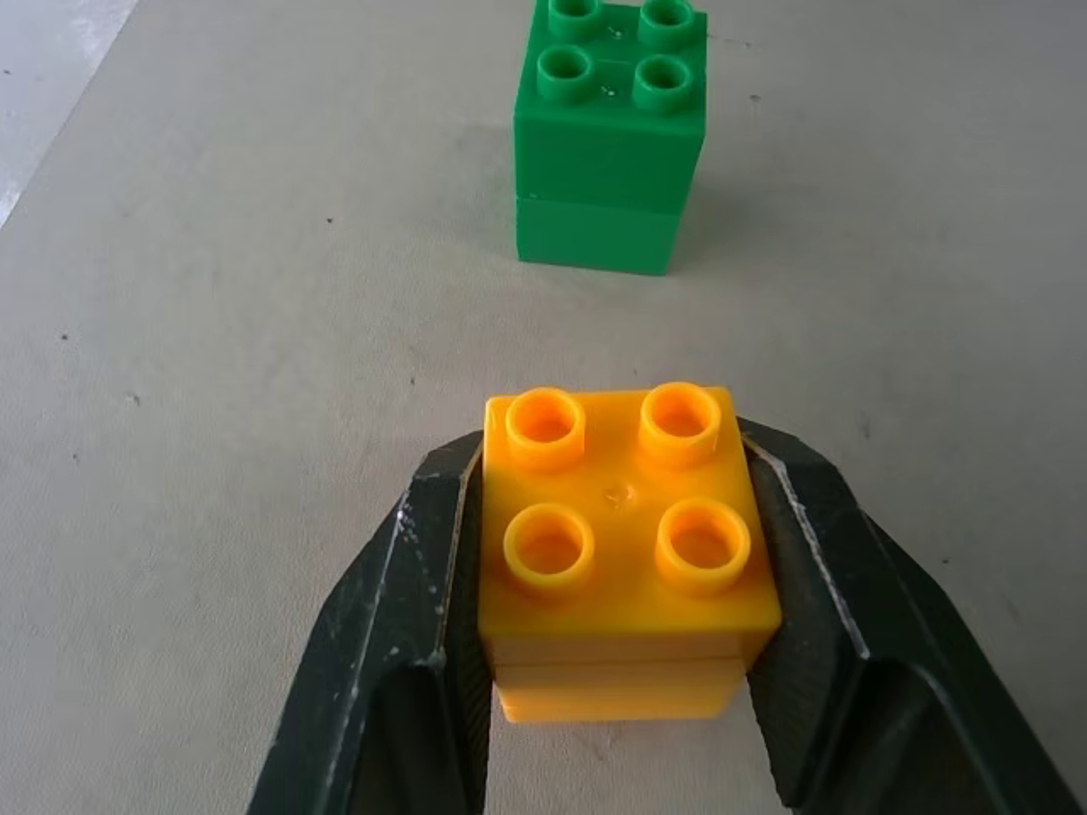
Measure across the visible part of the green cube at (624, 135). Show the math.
Physical span ~ 3.1 cm
Endpoints: (513, 132), (703, 138)
Apparent span = sqrt((703 - 513)**2 + (138 - 132)**2) = 190 px
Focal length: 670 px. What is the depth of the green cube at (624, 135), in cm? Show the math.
Distance from the camera = focal length * physical span / apparent span = 670 * 3.1 / 190 = 10.9 cm
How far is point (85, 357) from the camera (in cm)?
12.3
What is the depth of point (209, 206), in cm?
14.1
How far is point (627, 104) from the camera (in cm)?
10.8
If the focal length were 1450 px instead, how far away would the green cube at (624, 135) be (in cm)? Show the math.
Distance from the camera = focal length * physical span / apparent span = 1450 * 3.1 / 190 = 23.7 cm
